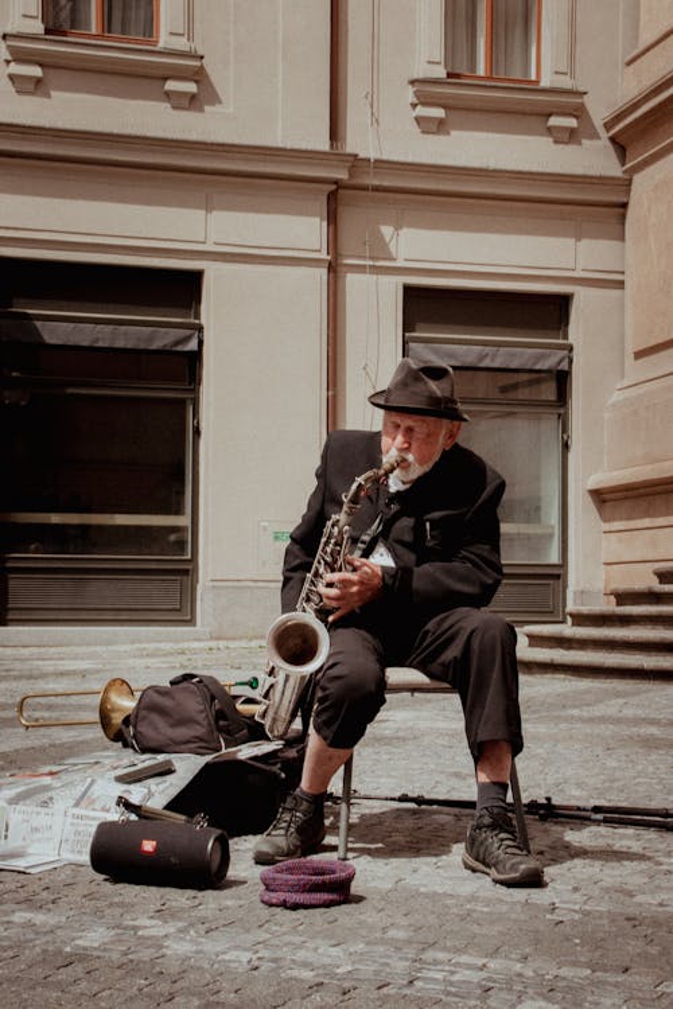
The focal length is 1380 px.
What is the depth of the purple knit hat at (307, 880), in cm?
374.8
